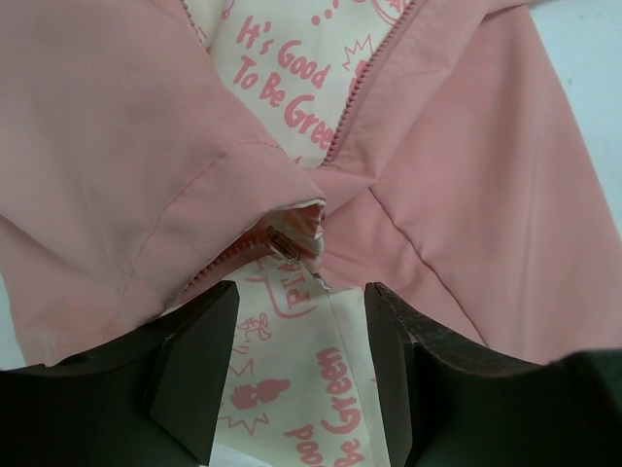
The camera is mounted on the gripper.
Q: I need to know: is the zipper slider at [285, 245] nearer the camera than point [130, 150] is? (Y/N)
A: N.
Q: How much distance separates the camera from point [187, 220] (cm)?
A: Approx. 12.1 cm.
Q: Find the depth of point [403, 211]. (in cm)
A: Approx. 20.5 cm.
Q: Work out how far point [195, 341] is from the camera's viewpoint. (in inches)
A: Approx. 3.8 in.
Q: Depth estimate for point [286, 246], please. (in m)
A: Approx. 0.166 m.
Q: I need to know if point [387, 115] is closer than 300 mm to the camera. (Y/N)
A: Y.
